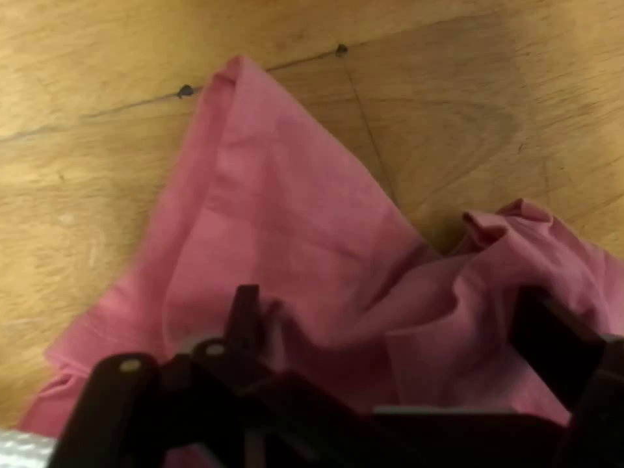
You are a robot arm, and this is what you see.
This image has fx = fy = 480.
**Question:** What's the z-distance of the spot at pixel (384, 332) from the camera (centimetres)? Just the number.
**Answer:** 17.5

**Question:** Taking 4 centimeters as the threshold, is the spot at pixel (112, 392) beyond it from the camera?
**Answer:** yes

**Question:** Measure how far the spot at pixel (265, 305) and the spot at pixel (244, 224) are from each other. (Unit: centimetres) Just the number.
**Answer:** 3.2

